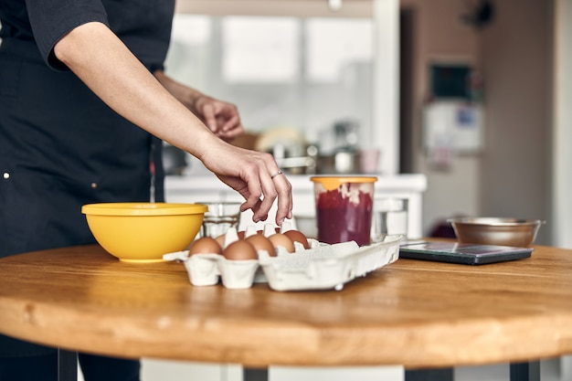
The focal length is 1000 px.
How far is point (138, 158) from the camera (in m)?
2.029
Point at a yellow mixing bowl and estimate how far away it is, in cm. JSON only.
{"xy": [143, 227], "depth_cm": 154.1}
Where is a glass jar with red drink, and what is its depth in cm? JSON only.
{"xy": [344, 208], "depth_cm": 165.5}
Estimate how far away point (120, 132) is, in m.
1.973
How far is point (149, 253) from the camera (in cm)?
156.5
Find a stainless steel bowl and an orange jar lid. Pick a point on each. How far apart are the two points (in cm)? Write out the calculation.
Stainless steel bowl: at (496, 230), depth ≈ 176.7 cm
Orange jar lid: at (341, 180), depth ≈ 164.9 cm
Difference in the image plane ≈ 29.5 cm
Depth difference = 176.7 - 164.9 = 11.8 cm
Total distance = √(difference in the image plane² + depth difference²) = √(29.5² + 11.8²) = 31.8 cm
